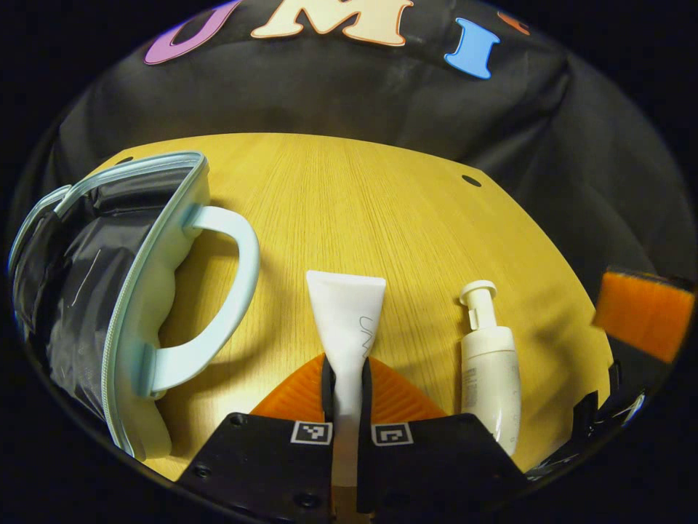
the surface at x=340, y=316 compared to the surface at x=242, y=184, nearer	The surface at x=340, y=316
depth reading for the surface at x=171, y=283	12.9 centimetres
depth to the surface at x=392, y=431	5.9 centimetres
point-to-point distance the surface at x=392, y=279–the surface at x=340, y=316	8.2 centimetres
